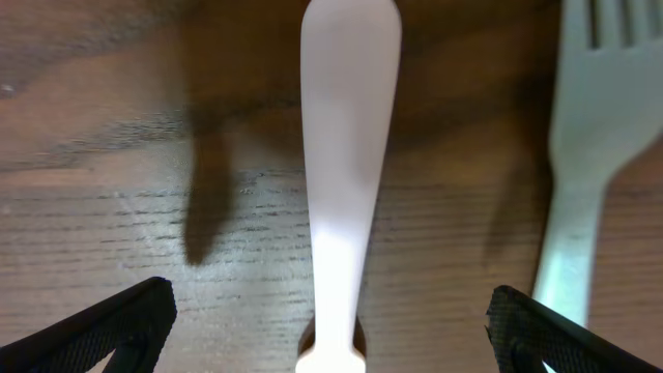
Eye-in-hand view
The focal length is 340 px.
[request] From the camera's view, to catch the fork at 608,92 before it topples sideways into the utensil at 350,27, put the support on its left or right side?
A: right B: left
[reply] B
[request] After rotating the photo 90 degrees counterclockwise, is the fork at 608,92 higher or lower than the utensil at 350,27?
A: higher B: lower
[reply] A
